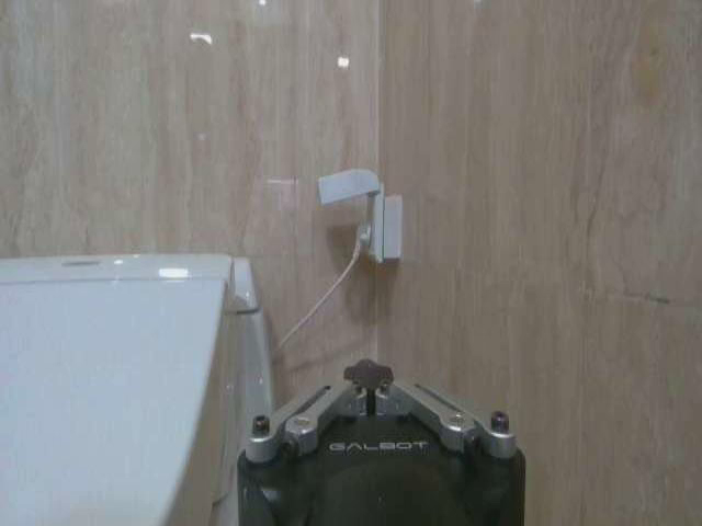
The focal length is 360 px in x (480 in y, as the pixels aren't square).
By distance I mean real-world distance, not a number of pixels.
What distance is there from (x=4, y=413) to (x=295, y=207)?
54.8 cm

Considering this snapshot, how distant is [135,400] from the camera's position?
27.4 cm

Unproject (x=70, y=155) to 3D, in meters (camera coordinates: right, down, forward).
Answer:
(-0.502, -0.149, 0.624)

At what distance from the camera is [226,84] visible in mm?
712

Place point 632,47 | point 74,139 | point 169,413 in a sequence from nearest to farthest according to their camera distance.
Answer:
1. point 632,47
2. point 169,413
3. point 74,139

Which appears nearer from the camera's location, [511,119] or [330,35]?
[511,119]

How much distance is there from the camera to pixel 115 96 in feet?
2.124

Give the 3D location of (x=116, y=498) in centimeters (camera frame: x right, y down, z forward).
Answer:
(-14.5, 10.5, 21.4)

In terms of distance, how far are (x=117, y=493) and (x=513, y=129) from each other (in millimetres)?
350

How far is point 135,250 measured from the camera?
0.684 meters

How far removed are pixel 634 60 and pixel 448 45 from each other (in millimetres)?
268

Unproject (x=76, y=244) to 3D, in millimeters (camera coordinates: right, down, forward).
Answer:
(-494, -30, 626)

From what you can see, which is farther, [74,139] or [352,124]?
[352,124]

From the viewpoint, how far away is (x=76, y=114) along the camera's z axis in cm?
62.7

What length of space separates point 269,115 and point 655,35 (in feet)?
2.182

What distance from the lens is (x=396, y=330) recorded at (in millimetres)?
678

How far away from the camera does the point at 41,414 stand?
26.2 cm

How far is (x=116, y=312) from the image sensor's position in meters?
0.349

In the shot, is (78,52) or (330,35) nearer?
(78,52)

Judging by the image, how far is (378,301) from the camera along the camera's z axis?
781 mm

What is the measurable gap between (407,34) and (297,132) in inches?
10.92

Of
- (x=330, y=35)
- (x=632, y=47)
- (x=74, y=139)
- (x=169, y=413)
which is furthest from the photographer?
(x=330, y=35)

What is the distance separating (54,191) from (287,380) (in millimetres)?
493
